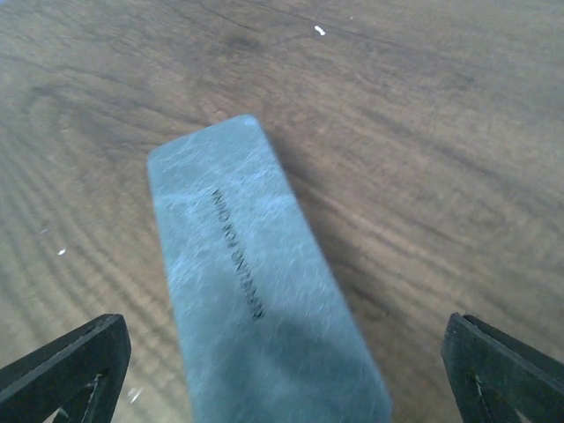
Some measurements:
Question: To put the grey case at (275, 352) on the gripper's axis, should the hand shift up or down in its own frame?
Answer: down

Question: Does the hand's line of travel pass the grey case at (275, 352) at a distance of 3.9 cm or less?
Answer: yes

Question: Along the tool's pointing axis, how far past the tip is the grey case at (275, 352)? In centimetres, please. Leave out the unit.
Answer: 1.9

